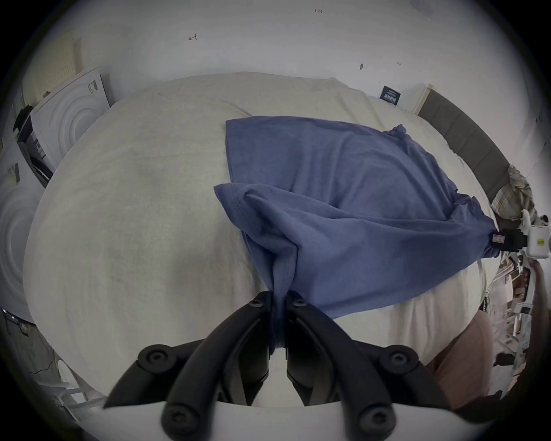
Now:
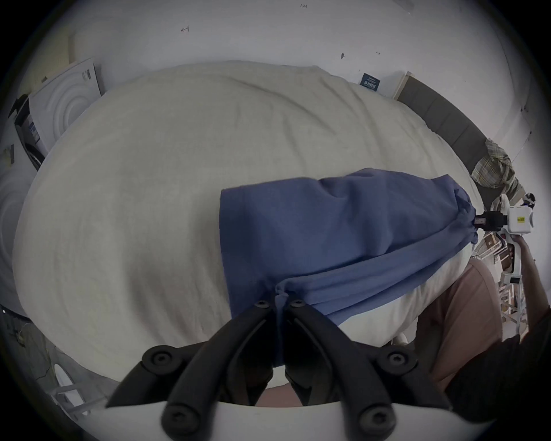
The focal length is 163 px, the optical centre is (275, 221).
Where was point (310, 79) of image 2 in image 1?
[325, 100]
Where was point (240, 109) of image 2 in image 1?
[236, 164]
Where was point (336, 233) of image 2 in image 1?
hidden
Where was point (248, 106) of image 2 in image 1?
[247, 157]
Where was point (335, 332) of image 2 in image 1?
on the gripper
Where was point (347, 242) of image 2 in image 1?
hidden
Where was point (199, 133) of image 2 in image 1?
[186, 210]
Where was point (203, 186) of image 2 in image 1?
[190, 295]
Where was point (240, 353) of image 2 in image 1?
on the gripper
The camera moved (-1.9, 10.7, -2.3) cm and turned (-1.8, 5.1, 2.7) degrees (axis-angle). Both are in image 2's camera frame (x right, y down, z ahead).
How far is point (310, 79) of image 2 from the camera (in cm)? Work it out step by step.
Match in image 1: (325, 100)
Lens distortion: too large to triangulate
Estimated depth ≈ 44.6 cm
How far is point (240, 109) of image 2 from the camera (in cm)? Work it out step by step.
Match in image 1: (236, 164)
Lens distortion: too large to triangulate
Estimated depth ≈ 23.5 cm
